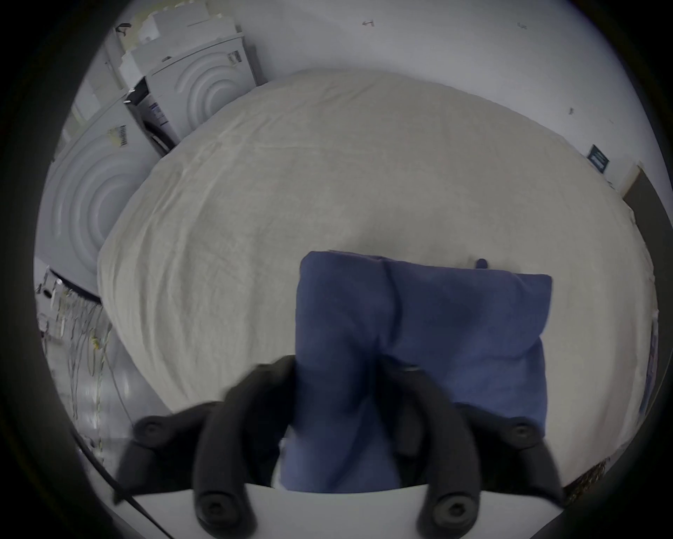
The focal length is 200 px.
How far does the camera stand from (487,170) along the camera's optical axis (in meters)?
0.225

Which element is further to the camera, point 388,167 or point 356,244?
point 388,167

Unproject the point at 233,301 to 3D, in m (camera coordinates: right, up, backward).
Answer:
(-0.106, -0.032, -0.184)

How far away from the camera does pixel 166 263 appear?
0.217 meters

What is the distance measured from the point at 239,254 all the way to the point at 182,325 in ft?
0.362

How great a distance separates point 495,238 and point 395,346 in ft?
0.570

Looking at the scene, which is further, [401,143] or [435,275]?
[401,143]

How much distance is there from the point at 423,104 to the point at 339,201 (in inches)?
15.84

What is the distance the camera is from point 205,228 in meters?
0.229

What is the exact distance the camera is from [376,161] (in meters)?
0.245

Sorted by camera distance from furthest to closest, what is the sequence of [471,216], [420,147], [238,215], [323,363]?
1. [420,147]
2. [238,215]
3. [471,216]
4. [323,363]

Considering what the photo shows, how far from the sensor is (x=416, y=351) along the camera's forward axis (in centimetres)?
13.8

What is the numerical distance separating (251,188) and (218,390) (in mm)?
252

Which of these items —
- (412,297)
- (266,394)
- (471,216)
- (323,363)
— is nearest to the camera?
(266,394)

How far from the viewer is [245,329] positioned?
0.172 meters

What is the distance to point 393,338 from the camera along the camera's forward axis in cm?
13.6

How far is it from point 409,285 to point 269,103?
0.622m

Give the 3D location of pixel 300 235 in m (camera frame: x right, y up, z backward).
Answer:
(-0.038, 0.036, -0.207)

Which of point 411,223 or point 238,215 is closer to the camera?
point 411,223

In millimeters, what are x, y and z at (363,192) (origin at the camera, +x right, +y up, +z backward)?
(31, 92, -223)

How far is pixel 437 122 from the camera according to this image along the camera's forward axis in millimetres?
293

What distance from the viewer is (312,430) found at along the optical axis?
84 mm

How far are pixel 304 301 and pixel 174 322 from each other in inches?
7.49
